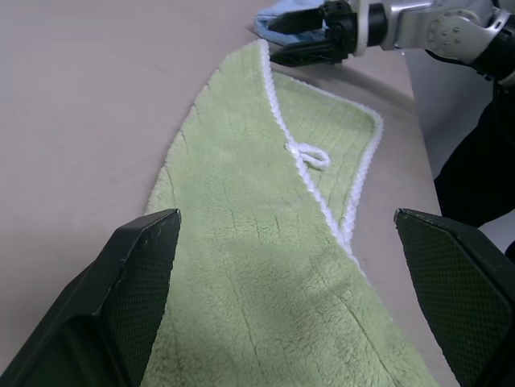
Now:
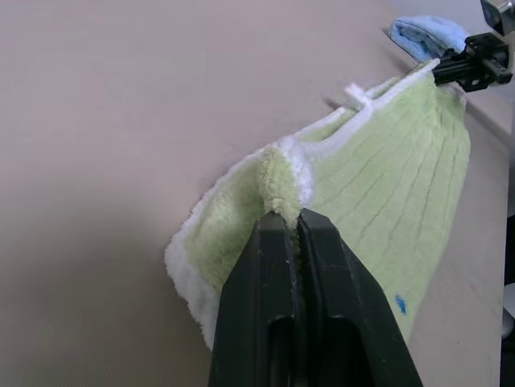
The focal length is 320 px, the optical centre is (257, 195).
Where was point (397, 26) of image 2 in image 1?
[261, 21]
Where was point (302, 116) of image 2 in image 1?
hidden
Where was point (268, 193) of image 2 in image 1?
moved
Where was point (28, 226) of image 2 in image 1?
out of view
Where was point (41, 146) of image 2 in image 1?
out of view
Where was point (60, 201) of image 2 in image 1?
out of view
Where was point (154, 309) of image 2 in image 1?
out of view
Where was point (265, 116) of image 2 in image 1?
hidden
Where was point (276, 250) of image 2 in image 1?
on the gripper
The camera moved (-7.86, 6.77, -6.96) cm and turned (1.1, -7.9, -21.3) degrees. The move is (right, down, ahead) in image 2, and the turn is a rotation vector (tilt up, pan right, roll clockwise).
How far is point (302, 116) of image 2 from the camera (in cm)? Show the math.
Same point in image 1: hidden, so can't triangulate
Estimated depth: about 22.9 cm
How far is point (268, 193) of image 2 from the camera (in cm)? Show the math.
Same point in image 1: it moved, so can't triangulate
Estimated depth: about 9.8 cm
